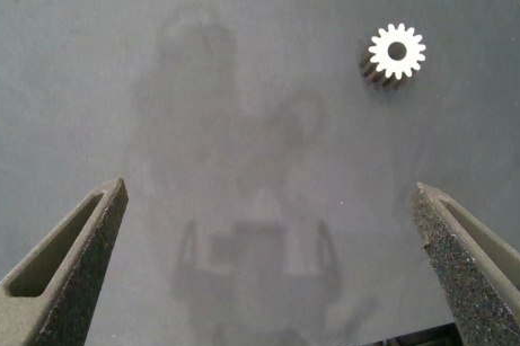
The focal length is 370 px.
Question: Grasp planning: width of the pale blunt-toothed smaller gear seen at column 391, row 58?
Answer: The physical width of the pale blunt-toothed smaller gear seen at column 391, row 58 comes out to 0.039m.

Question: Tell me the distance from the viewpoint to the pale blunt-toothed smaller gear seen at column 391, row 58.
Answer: The estimated depth of the pale blunt-toothed smaller gear seen at column 391, row 58 from the camera is 0.293m.

